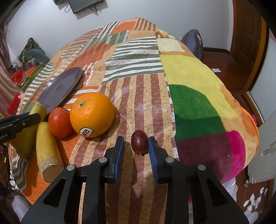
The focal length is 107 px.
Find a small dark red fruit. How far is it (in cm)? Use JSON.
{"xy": [139, 144], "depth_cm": 10.7}
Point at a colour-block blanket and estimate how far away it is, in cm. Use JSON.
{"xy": [198, 103], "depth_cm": 13.5}
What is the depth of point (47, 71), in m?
0.39
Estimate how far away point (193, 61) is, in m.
0.21
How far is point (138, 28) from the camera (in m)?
0.41
